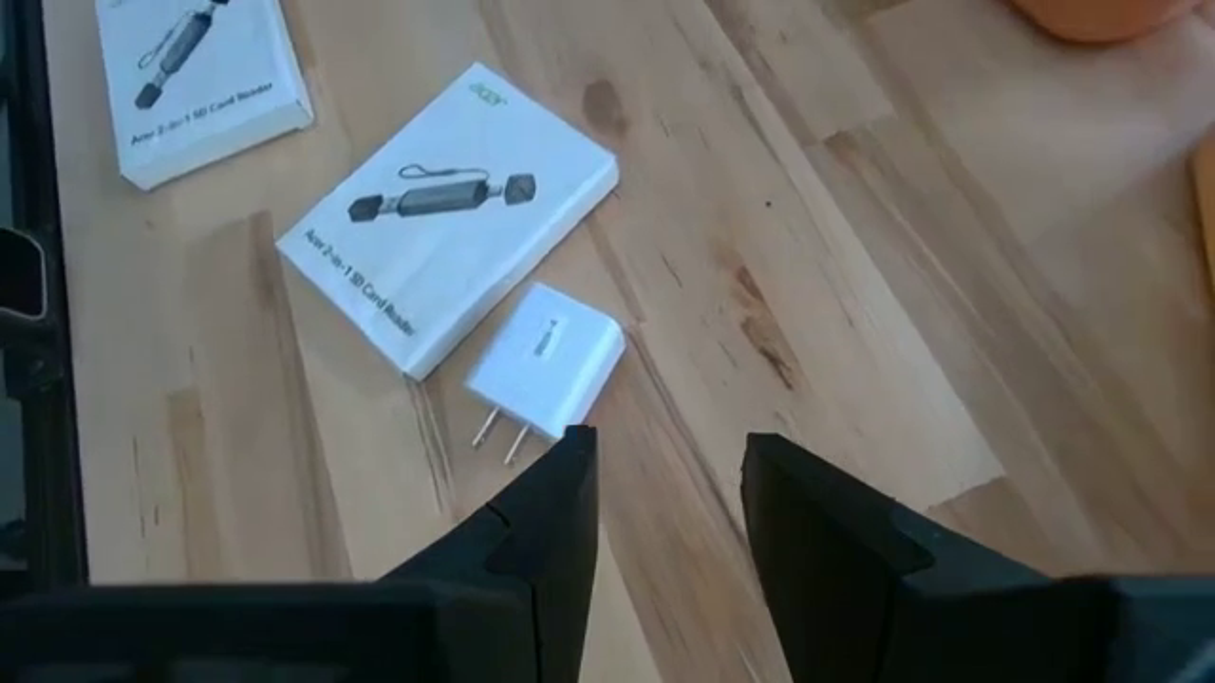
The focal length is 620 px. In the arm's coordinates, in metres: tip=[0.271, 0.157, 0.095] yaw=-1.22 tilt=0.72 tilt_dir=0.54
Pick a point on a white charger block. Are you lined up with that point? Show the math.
White charger block: pixel (547, 361)
Going straight down, the gripper lands at: (704, 506)
Offset right in the picture ≈ -0.050 m
Offset up in the picture ≈ 0.045 m
Picture right, in the arm's axes = (cos(yaw), sin(yaw)) = (cos(-1.22), sin(-1.22)) = (0.344, -0.939)
Picture up, in the arm's axes = (-sin(yaw), cos(yaw)) = (0.939, 0.344)
Move = offset right * picture right + offset up * picture up = -0.050 * (0.344, -0.939) + 0.045 * (0.939, 0.344) = (0.025, 0.062) m
Goal = tip + move = (0.271, 0.157) + (0.025, 0.062) = (0.296, 0.219) m
Distance to move = sqrt(0.025^2 + 0.062^2) = 0.067 m
Lined up (within 0.02 m)? 0.067 >= 0.02, so no
